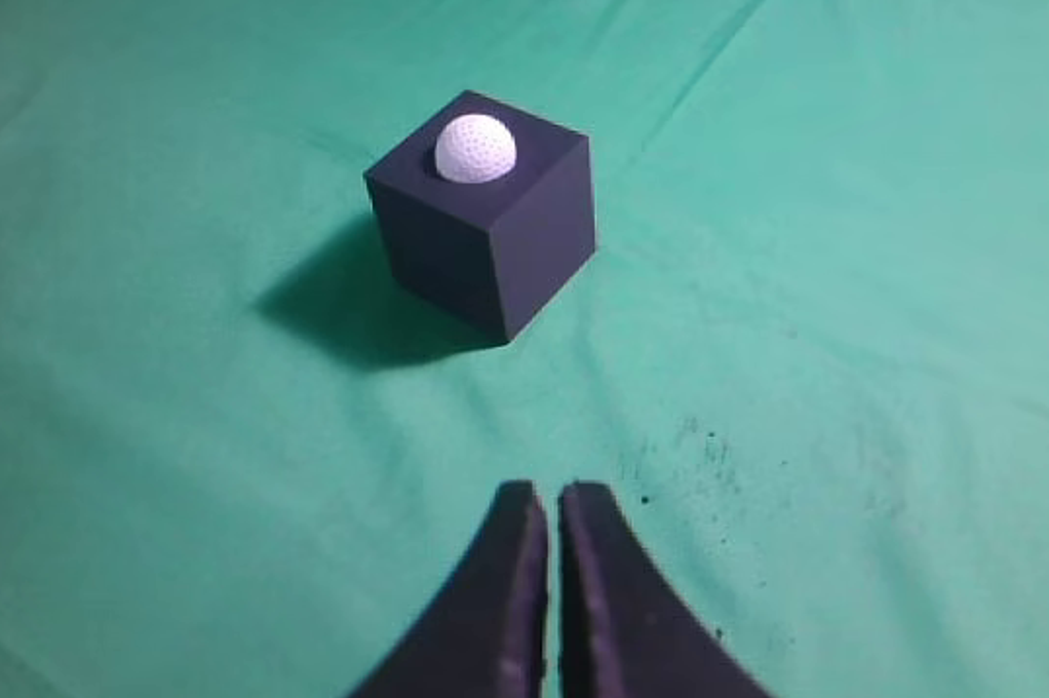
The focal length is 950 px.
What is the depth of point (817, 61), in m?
0.642
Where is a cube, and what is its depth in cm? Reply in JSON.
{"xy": [494, 248], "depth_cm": 44.6}
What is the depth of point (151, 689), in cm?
39.2
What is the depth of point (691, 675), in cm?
7.5
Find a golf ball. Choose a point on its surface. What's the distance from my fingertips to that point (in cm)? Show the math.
Where the fingertips would meet: pixel (543, 473), depth ≈ 12.1 cm
Golf ball: pixel (476, 151), depth ≈ 45.8 cm
Ahead = object depth − fingertip depth = 45.8 − 12.1 = 33.7 cm
Right of the fingertips ≈ -3.5 cm
Down from the fingertips ≈ -8.4 cm
Straight-line distance = √(ahead² + right² + down²) = √(33.7² + (-3.5)² + (-8.4)²) = 34.9 cm
